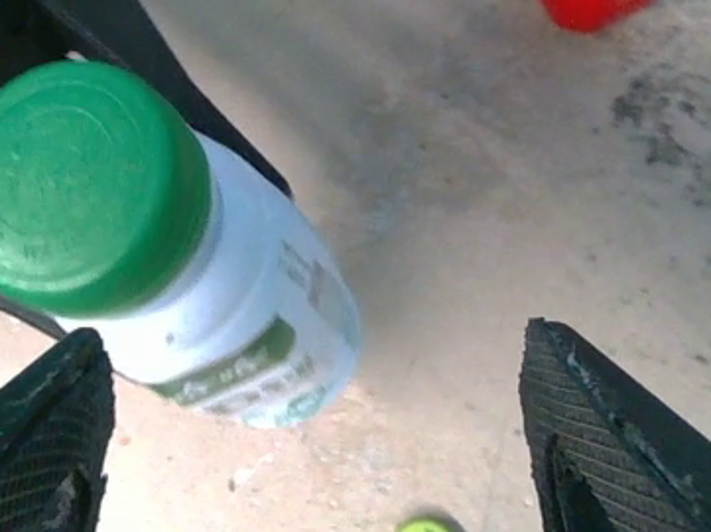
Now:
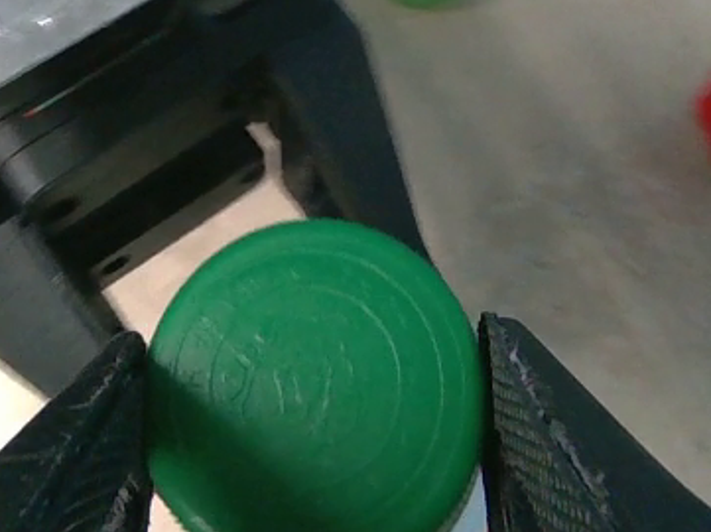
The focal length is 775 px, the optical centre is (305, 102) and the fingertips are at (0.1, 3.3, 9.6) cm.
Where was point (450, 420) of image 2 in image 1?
[148, 151]
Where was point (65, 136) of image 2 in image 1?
out of view
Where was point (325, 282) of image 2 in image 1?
[49, 105]
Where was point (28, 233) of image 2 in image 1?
out of view
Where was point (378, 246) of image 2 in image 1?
[80, 69]
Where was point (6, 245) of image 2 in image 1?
out of view
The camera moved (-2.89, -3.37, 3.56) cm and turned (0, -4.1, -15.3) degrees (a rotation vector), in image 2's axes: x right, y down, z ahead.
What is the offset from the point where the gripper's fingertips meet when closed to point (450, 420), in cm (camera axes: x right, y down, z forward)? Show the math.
Match in image 1: (148, 151)
Lens distortion: small
Without the rotation = (148, 151) rotated by (0, 4.1, 15.3) degrees = (197, 115)
Disparity in y = 115 − 420 = -305 px
Pixels from centre = 115 − 102 = 13 px
Depth = (focal length × move down − pixels from centre × move ahead) ÷ disparity = (775 × (-3.37) − 13 × 3.56) ÷ (-305) = (-2611.75 − 46.28) ÷ (-305) = -2658.03 ÷ (-305) = 8.7 cm
Right of the camera = (x − centre x) × depth ÷ focal length = (450 − 305) × 8.7 ÷ 775 = 1.6 cm
Down from the camera = (y − centre y) × depth ÷ focal length = (420 − 102) × 8.7 ÷ 775 = 3.6 cm
From the fingertips = (right, down, depth) − fingertips = (1.6, 3.6, 8.7) − (0.1, 3.3, 9.6) = (1.5, 0.3, -0.9) cm
Is that point where the fingertips would close? yes
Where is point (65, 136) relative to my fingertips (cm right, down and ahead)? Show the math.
Match in image 1: out of view, so can't triangulate
Depth by eye ≈ 13.5 cm
Right of the camera = (x − centre x) × depth ÷ focal length = (65 − 305) × 13.5 ÷ 775 = -4.2 cm
Down from the camera = (y − centre y) × depth ÷ focal length = (136 − 102) × 13.5 ÷ 775 = 0.6 cm
From the fingertips = (right, down, depth) − fingertips = (-4.2, 0.6, 13.5) − (0.1, 3.3, 9.6) = (-4.3, -2.7, 3.9) cm
Is that point where the fingertips would close? no
